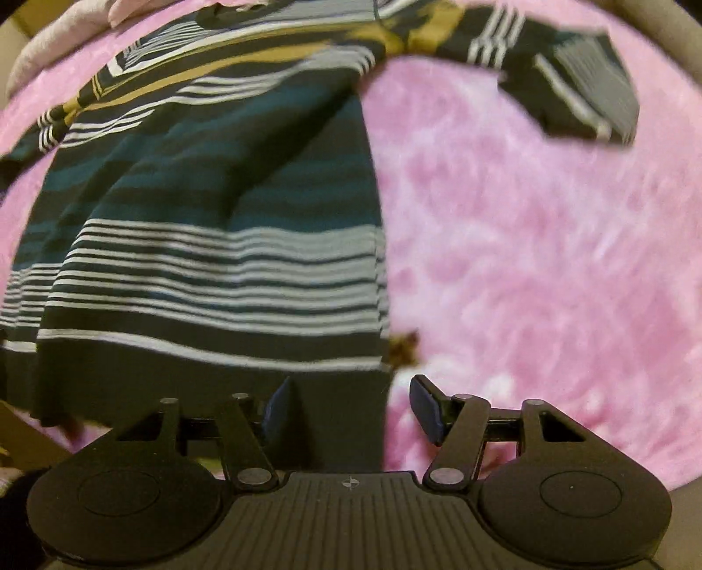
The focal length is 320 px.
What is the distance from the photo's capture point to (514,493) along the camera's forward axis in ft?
0.16

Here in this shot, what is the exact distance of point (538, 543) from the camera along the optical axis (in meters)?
0.04

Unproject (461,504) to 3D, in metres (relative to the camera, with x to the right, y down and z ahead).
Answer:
(0.022, 0.036, 0.049)

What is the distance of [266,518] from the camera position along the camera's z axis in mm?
46

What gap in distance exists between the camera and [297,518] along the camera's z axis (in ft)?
0.15

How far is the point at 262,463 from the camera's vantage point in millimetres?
62

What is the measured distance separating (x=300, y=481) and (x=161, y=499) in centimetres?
2.8

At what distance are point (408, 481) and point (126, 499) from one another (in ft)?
0.18

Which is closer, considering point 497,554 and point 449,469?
point 497,554

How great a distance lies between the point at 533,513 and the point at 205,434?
8.2 centimetres

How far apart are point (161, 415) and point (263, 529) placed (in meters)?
0.05

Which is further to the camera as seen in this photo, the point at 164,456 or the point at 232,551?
the point at 164,456

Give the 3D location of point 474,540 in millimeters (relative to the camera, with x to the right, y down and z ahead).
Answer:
(21, 38, 39)

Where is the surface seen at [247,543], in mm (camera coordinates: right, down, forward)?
(-15, 37, 40)

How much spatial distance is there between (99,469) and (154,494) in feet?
0.05

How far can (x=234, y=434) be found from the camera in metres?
0.07

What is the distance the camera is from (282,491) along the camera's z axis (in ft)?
0.18

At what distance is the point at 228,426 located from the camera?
3.06 inches

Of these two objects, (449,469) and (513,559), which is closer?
(513,559)

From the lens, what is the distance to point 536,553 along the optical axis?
3.3 centimetres
